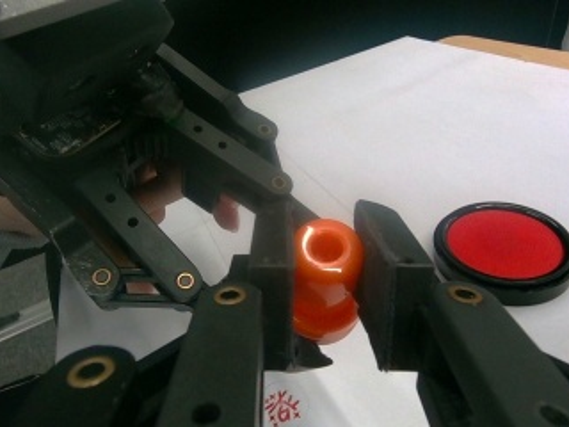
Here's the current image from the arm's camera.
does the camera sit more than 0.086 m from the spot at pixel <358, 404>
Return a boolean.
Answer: True
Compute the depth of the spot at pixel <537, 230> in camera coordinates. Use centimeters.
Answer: 20.5 cm
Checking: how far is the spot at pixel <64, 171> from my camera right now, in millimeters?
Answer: 118 mm
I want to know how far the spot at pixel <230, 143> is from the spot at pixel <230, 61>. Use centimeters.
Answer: 51.4 cm
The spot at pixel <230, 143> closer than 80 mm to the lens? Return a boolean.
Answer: False
